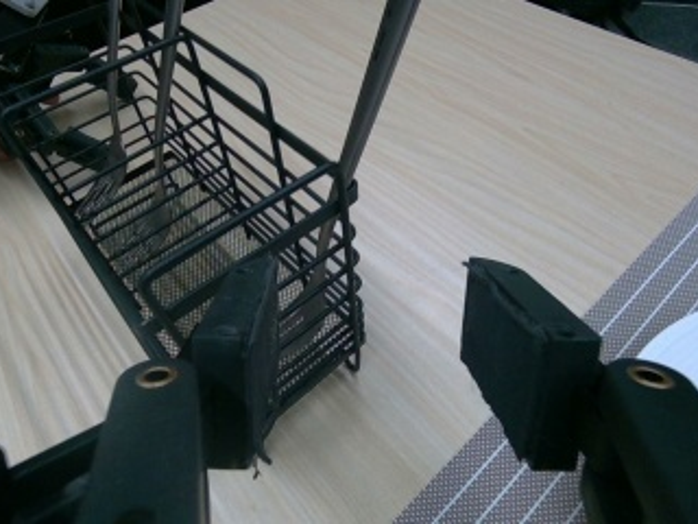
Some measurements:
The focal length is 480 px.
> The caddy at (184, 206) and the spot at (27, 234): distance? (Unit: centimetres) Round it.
Approx. 11 cm
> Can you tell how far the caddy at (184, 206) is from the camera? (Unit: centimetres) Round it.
Approx. 33 cm
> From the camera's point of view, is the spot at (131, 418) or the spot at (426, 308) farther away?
The spot at (426, 308)
